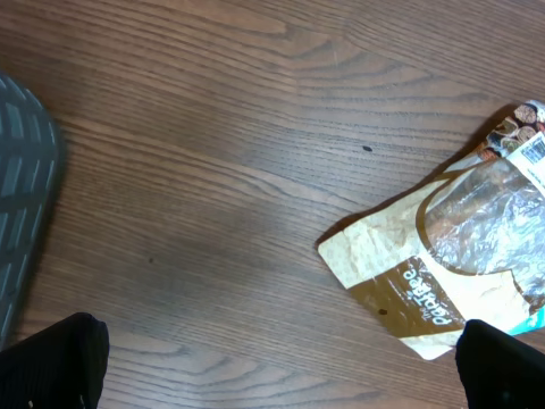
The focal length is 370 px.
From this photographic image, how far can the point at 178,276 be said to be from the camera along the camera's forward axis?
1.021 ft

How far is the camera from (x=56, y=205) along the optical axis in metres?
0.300

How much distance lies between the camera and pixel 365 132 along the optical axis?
1.028 feet

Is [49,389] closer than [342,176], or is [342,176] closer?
[49,389]

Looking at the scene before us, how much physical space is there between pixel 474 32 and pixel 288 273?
0.864ft

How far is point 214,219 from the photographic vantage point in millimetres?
310

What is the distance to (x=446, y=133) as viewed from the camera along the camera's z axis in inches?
12.55

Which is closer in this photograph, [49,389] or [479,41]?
[49,389]

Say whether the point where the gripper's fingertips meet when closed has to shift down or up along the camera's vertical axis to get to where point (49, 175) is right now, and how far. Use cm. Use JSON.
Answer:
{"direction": "up", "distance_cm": 5.4}

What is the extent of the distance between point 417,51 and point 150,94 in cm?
22.7

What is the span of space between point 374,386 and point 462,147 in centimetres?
22.9

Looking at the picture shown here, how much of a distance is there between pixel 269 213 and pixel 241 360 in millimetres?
131

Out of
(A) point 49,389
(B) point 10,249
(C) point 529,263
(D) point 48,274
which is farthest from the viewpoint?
(D) point 48,274

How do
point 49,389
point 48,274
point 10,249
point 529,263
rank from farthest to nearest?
point 48,274
point 529,263
point 10,249
point 49,389

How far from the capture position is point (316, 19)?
30.4 centimetres

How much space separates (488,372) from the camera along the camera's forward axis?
8.1 cm

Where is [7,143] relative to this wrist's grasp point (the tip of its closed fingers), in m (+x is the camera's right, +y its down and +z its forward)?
(-0.137, -0.065, 0.095)

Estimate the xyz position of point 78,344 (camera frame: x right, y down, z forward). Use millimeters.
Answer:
(-45, 33, 87)

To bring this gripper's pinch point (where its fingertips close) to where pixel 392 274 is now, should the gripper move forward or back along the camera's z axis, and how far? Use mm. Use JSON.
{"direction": "forward", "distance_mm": 190}

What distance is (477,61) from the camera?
0.316 m

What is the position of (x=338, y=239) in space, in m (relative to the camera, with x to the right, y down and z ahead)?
(0.055, 0.029, 0.304)

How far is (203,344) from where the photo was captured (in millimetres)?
317

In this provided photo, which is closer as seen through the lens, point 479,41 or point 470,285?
point 470,285

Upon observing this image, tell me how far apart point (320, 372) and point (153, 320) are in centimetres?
15.3

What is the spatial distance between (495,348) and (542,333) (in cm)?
34.4

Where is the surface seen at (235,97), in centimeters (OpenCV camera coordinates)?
(-3.0, -8.8, 30.4)

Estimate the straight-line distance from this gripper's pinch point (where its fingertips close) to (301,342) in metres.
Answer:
0.245
